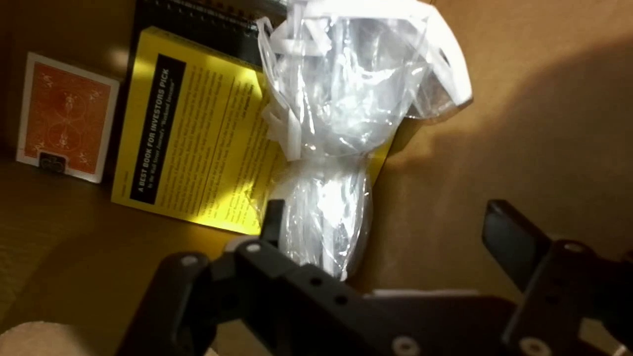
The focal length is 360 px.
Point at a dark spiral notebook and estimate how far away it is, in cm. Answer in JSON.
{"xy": [198, 29], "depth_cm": 28.9}
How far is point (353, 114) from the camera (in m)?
0.233
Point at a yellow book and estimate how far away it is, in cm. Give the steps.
Pixel: (198, 138)
Edge pixels: (187, 220), (223, 55)
Apparent size = sqrt((223 - 187)^2 + (220 - 55)^2) = 169 px
Real size: about 14.4 cm
Distance from the camera = focal length * real size / apparent size = 360 * 14.4 / 169 = 30.7 cm
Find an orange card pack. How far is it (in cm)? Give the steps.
Pixel: (68, 118)
Edge pixels: (54, 171), (74, 66)
Apparent size = sqrt((74 - 54)^2 + (171 - 66)^2) = 107 px
Real size: about 9.0 cm
Distance from the camera = focal length * real size / apparent size = 360 * 9.0 / 107 = 30.3 cm
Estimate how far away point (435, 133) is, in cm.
25.9
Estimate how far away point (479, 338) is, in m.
0.082
